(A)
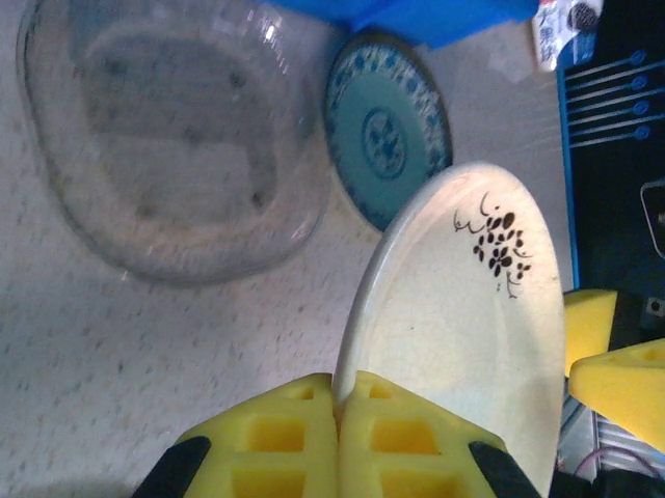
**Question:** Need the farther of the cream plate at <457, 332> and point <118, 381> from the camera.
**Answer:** Point <118, 381>.

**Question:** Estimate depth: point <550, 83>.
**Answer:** Approx. 58.4 centimetres.

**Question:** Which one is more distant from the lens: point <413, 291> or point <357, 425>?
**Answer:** Point <413, 291>.

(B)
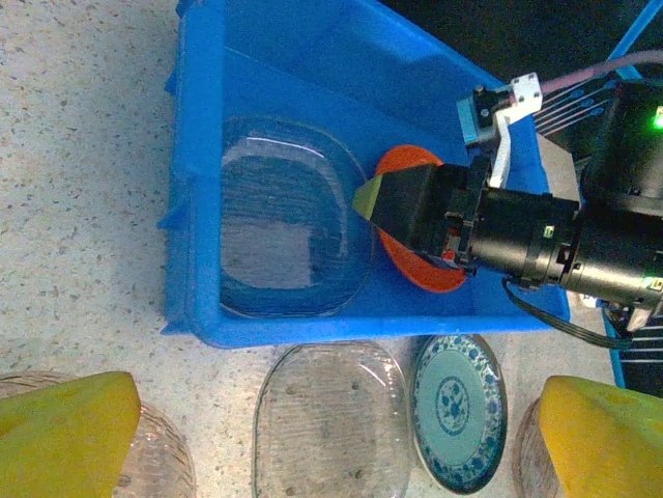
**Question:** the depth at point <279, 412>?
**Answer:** Approx. 28.4 centimetres.

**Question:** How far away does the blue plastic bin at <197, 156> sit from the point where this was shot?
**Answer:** Approx. 18.2 centimetres.

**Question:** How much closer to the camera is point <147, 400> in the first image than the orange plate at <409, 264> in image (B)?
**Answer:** 19.6 centimetres.

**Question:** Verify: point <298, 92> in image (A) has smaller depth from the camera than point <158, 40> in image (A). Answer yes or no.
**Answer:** No.

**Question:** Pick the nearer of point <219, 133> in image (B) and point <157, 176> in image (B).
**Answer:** Point <219, 133> in image (B).

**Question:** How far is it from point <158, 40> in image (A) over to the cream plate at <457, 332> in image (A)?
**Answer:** Approx. 18.8 centimetres.

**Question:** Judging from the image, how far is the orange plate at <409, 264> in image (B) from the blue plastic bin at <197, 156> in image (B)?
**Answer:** Approx. 24.6 centimetres.

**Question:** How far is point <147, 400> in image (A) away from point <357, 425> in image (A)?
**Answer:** Approx. 15.2 centimetres.

